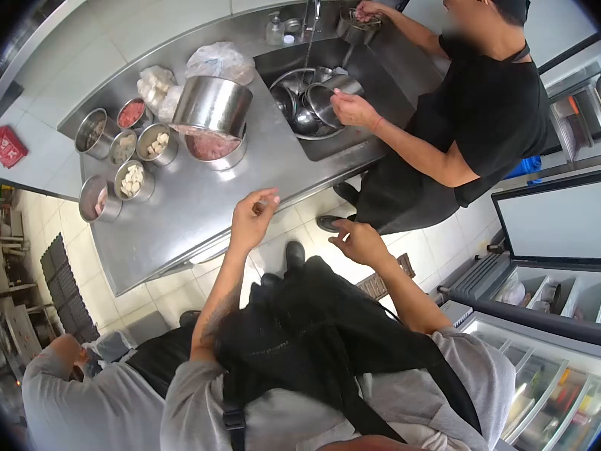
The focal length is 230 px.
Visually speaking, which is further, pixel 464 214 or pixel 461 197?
pixel 464 214

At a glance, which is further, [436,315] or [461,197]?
[461,197]

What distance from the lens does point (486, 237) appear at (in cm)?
171.4

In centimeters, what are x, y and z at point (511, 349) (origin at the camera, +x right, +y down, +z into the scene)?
(125.3, 72.8, 76.8)

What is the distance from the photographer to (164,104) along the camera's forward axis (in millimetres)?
564

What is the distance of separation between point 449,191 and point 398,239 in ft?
3.510

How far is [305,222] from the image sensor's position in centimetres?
149.5

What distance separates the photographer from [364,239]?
18.06 inches

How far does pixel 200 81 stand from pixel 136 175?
37.0cm

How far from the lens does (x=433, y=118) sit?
43.1 centimetres

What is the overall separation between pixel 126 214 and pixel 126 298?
123.5 centimetres

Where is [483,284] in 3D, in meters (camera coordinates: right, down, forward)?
(1.260, 0.397, 1.177)

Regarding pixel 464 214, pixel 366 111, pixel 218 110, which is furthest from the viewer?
pixel 464 214

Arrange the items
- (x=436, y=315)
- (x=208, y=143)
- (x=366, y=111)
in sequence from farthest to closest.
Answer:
(x=208, y=143) > (x=366, y=111) > (x=436, y=315)

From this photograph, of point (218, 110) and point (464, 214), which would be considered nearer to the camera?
point (218, 110)

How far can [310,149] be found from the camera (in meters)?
0.990

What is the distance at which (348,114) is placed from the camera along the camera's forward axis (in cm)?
52.2

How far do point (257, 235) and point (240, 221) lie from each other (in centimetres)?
4.1

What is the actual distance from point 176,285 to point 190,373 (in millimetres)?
1320

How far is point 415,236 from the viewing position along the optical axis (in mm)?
1555

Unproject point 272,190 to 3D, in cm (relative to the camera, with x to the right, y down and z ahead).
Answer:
(-5.5, -6.9, 45.7)

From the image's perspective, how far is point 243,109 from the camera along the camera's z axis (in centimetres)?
46.8

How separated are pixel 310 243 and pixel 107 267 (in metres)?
1.170
